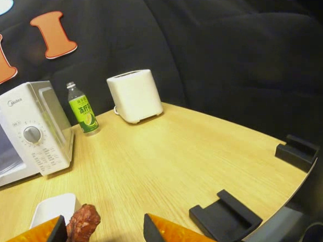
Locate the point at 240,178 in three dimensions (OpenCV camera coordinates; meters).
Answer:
(0.123, 0.085, 0.226)

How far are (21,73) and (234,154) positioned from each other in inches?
34.60

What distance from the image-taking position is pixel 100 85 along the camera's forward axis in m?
0.796

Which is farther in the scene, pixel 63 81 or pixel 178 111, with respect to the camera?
pixel 63 81

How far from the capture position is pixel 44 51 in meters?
0.625

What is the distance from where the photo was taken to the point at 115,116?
684 millimetres

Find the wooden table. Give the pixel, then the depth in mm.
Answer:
(165, 159), 322 mm

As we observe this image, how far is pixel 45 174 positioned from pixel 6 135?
144 mm

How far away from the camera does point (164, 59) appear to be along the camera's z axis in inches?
36.06

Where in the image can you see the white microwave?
(5, 137)

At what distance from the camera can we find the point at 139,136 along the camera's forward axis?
1.476ft

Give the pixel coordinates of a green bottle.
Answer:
(83, 109)

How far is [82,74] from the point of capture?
2.440 ft

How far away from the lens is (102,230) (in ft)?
0.590

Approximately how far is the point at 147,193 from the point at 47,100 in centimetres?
33.9

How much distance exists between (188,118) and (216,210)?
0.320 m

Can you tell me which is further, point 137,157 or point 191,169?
point 137,157

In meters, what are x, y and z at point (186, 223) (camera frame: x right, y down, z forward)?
(0.041, 0.133, 0.176)

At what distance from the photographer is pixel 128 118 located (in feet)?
1.734

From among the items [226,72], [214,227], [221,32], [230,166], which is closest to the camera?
[214,227]

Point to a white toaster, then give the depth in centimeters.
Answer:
[135,96], 49.4 centimeters

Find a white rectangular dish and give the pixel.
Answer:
(58, 213)
